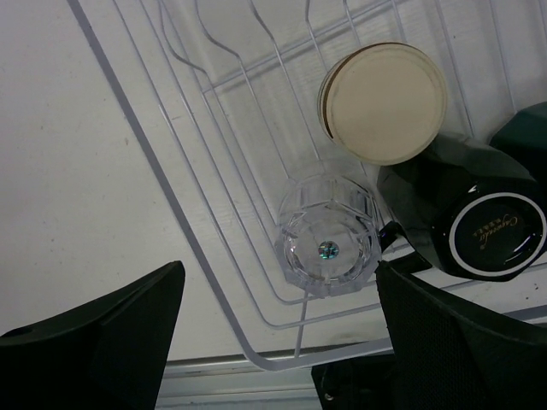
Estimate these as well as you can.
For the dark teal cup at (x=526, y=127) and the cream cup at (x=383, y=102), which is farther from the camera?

The dark teal cup.

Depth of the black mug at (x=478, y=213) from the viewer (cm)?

17.0 centimeters.

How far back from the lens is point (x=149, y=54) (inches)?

12.1 inches.

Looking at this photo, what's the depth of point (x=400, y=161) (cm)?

19.2 centimeters.

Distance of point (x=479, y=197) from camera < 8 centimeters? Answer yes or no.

No.

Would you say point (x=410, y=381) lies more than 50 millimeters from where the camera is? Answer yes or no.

Yes.

